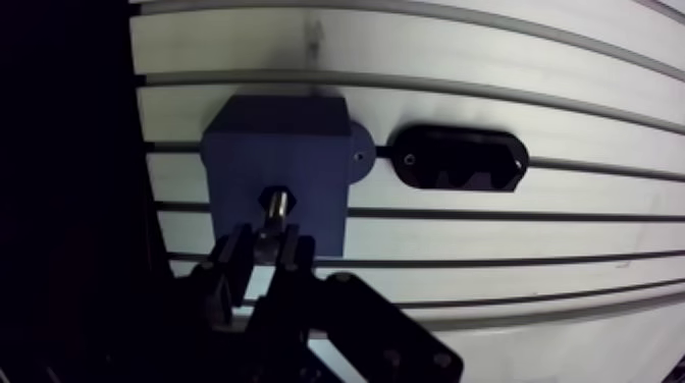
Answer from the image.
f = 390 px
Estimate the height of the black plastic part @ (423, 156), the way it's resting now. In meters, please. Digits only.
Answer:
0.039
